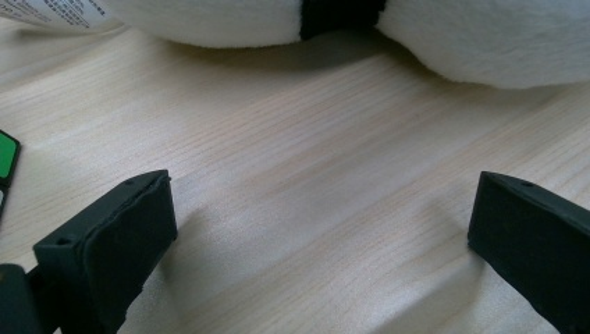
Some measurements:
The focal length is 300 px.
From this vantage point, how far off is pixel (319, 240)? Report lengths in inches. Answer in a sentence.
From where the picture was taken, pixel (319, 240) is about 4 inches away.
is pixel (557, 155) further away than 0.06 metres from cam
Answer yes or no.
Yes
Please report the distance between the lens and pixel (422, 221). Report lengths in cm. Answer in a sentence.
In this image, the depth of pixel (422, 221) is roughly 10 centimetres.
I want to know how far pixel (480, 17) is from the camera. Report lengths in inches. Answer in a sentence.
The depth of pixel (480, 17) is 3 inches.
